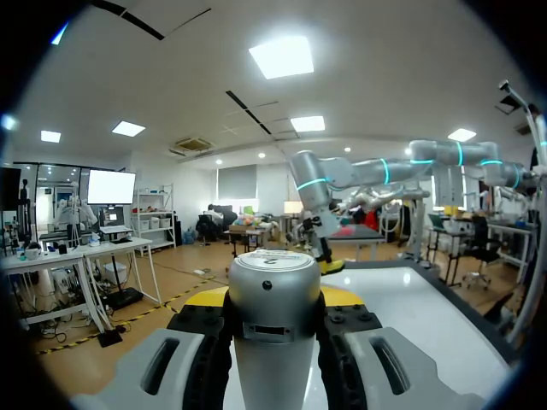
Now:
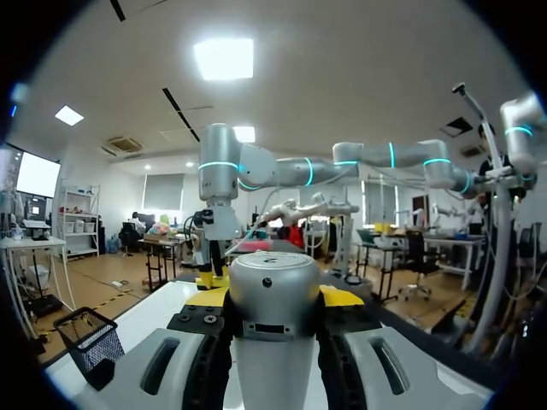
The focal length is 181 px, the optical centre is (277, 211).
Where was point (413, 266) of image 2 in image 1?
[477, 253]
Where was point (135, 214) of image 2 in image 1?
[211, 206]
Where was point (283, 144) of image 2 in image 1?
[352, 129]
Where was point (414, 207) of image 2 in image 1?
[480, 190]
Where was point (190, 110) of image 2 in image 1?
[256, 107]
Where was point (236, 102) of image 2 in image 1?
[301, 95]
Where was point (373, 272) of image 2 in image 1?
[442, 257]
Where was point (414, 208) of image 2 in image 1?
[480, 191]
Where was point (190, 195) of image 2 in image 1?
[264, 183]
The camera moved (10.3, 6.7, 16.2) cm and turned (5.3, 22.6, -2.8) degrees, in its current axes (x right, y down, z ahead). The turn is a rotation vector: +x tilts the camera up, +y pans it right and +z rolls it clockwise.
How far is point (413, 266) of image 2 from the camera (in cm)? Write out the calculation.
In image 1: (477, 253)
Lens distortion: too large to triangulate
Estimated depth: about 189.1 cm
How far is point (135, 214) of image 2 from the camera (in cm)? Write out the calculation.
In image 1: (211, 206)
Lens distortion: too large to triangulate
Estimated depth: about 396.6 cm
